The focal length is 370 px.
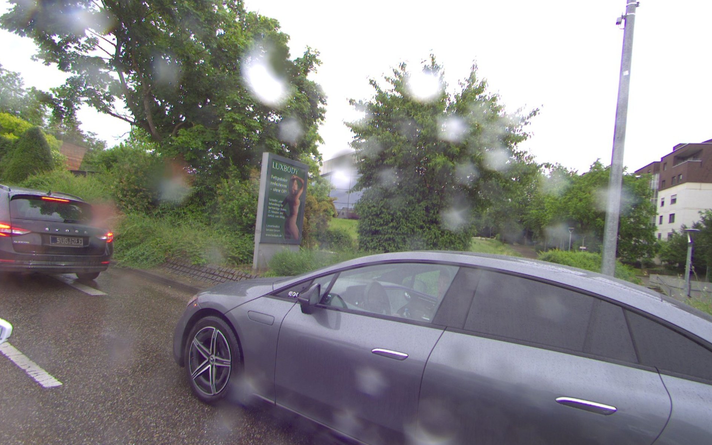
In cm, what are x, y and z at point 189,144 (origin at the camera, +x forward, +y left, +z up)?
(1029, 461, 207)

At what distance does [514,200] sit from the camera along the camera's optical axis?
7.23 metres

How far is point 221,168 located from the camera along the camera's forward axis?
11055 mm

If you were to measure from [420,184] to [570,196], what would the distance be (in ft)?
128

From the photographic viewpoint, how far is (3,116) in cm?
3830

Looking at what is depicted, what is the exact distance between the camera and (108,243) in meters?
6.22

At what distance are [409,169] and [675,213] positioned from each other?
64.3 metres

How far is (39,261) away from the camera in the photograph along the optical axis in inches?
214

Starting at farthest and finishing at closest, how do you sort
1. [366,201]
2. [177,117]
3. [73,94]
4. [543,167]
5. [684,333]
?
[73,94] > [177,117] > [366,201] > [543,167] > [684,333]

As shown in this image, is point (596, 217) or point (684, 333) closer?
point (684, 333)

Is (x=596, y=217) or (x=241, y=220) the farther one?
(x=596, y=217)

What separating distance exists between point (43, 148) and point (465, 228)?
82.3 ft

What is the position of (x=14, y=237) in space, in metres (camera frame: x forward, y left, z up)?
(5.29, 4.88, -0.20)

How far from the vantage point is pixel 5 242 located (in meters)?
5.25

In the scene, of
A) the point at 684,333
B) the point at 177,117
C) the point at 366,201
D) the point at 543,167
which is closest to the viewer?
the point at 684,333

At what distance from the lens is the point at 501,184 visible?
6.93 meters

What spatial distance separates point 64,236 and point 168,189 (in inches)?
207

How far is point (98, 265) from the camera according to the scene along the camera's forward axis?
603cm

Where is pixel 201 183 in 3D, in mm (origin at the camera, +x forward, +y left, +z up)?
(11025, 4586, 1121)

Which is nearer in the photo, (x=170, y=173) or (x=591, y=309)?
(x=591, y=309)

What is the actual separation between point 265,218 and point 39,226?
12.5 ft

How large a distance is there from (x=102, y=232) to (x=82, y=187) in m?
15.9

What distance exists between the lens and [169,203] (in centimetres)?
1086
